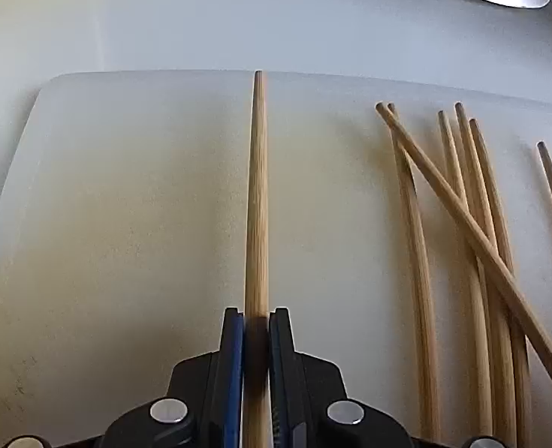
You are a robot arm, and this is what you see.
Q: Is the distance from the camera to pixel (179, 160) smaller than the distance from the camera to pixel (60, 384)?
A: no
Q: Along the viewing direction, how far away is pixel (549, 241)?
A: about 18.0 cm
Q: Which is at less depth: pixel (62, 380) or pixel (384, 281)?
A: pixel (62, 380)
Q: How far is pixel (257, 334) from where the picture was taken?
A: about 12.7 cm
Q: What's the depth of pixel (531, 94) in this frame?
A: about 25.9 cm
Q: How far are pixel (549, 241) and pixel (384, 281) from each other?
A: about 8.7 cm
